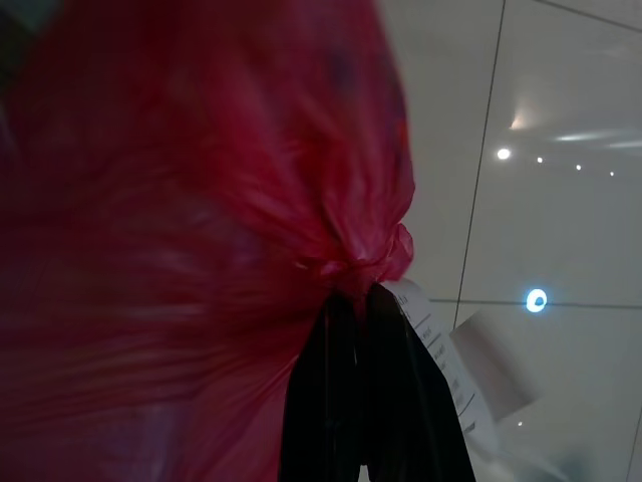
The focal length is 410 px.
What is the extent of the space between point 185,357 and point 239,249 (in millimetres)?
40

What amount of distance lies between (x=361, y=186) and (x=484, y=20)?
888 millimetres

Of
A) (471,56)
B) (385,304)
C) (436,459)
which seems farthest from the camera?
(471,56)

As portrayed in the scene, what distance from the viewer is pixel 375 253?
0.11 m

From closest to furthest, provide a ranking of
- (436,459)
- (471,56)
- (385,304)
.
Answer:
(436,459), (385,304), (471,56)

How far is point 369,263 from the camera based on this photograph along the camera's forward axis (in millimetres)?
106

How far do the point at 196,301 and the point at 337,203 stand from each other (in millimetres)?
54

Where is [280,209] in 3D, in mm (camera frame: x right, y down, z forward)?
(-11, -8, 108)

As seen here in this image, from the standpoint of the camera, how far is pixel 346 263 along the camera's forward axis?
10.6cm

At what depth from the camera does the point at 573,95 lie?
34.84 inches

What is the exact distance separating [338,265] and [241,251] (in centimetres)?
2.9

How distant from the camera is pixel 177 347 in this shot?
12.6cm

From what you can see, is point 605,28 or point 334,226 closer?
point 334,226

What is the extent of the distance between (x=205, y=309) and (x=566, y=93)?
39.63 inches

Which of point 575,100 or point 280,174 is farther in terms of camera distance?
point 575,100

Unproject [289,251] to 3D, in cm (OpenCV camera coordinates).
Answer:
(-0.8, 0.4, 11.0)

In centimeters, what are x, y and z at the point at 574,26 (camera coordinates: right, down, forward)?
(54.1, -45.0, 86.0)

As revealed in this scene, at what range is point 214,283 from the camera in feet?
0.40

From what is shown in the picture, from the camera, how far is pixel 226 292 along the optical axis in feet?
0.39

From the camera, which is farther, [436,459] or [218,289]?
[218,289]

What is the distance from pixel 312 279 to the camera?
0.359ft

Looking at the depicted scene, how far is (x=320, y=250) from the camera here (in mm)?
107

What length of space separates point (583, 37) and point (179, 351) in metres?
1.07
